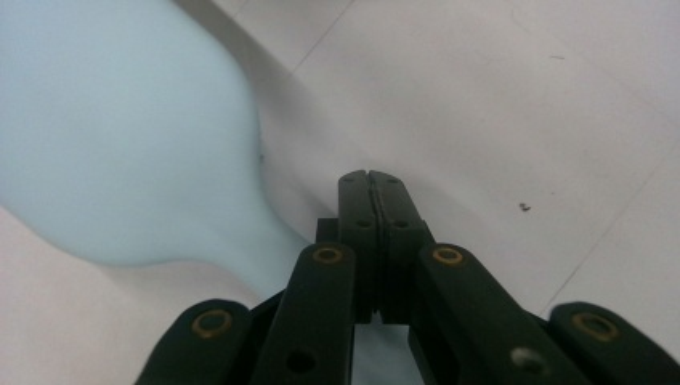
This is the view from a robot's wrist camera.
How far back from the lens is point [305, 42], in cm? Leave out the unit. 12.7
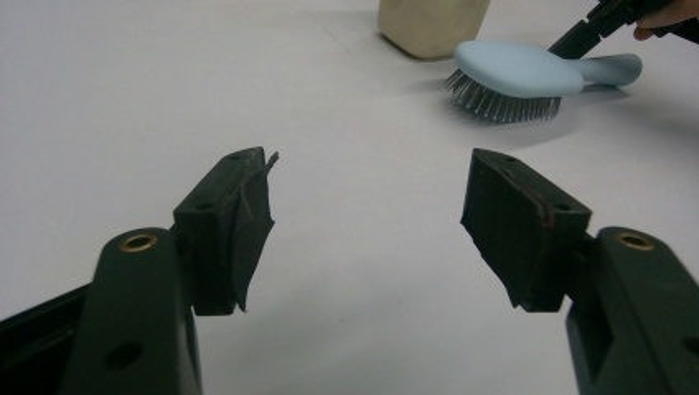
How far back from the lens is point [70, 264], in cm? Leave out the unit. 14.7
